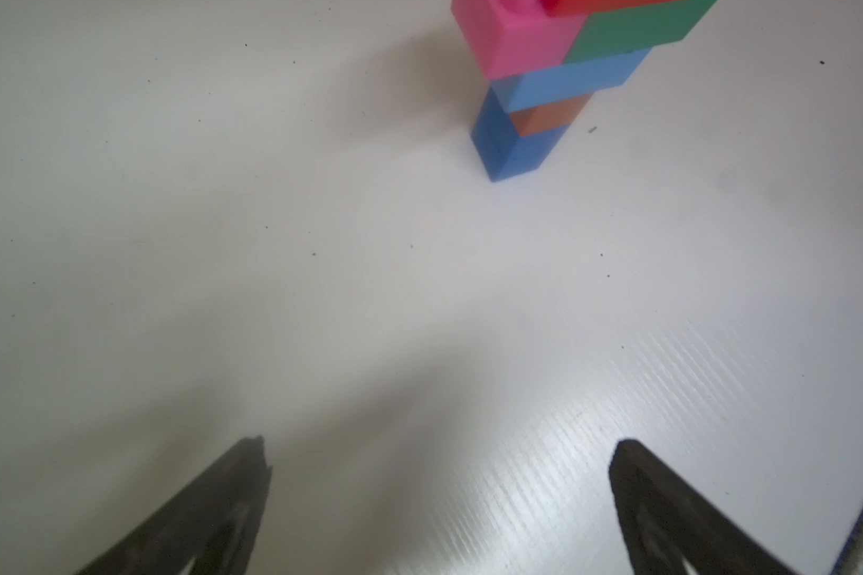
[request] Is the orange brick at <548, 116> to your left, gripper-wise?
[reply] No
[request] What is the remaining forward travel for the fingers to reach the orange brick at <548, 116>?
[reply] Roughly 10.6 cm
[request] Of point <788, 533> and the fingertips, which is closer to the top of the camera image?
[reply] The fingertips
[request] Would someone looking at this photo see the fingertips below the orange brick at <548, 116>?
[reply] Yes
